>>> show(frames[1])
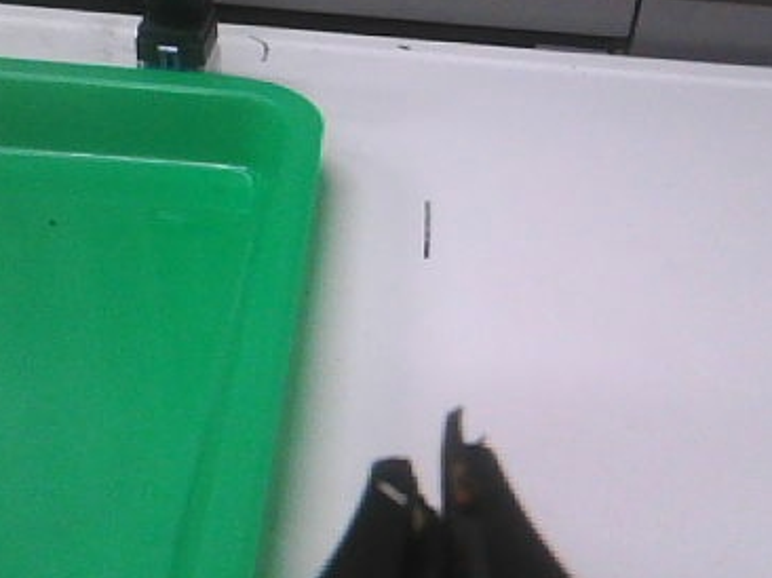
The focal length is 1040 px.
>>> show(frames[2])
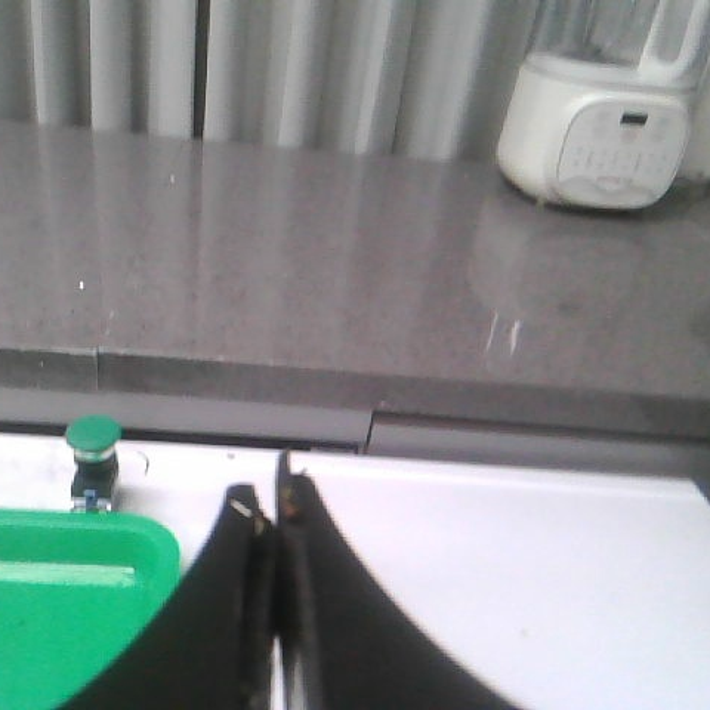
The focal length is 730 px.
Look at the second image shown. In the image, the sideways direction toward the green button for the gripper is left.
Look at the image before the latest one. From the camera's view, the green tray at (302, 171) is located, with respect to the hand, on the left.
